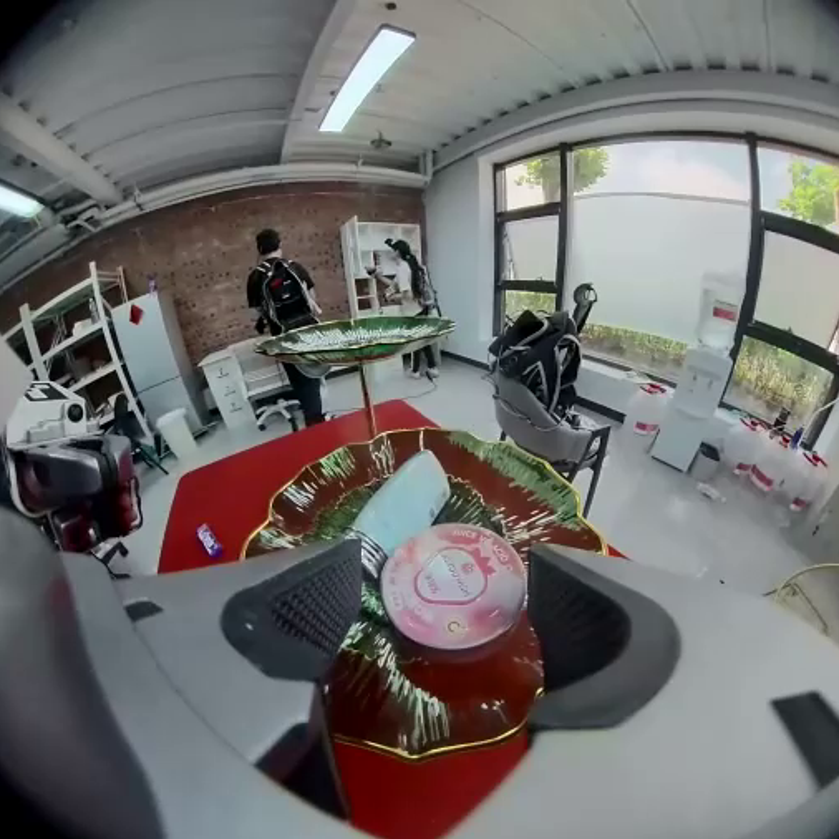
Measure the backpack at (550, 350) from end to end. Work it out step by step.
Real size ≈ 24.8 cm
Edge pixels: (524, 386), (573, 320)
Size in the image = √((573 - 524)² + (386 - 320)²) = 82 px
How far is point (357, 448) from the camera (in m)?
0.196
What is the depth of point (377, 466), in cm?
19.3
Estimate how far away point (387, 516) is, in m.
0.133
